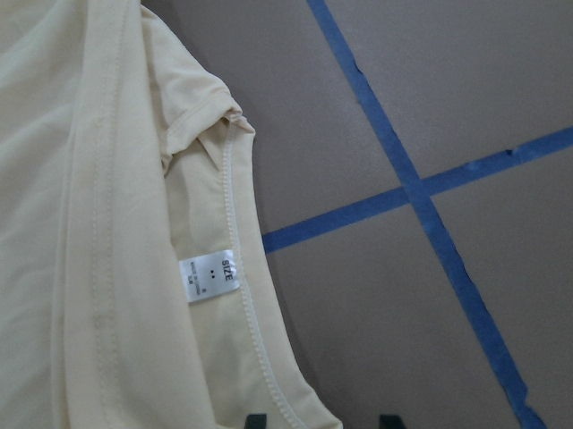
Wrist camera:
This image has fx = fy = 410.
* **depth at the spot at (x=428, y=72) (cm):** 23.3
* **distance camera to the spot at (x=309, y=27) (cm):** 25.4
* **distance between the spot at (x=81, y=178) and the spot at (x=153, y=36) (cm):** 10.2
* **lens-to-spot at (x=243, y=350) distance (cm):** 18.4
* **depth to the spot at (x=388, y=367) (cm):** 17.8
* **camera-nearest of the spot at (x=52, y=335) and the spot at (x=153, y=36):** spot at (x=52, y=335)
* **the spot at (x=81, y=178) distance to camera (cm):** 21.0
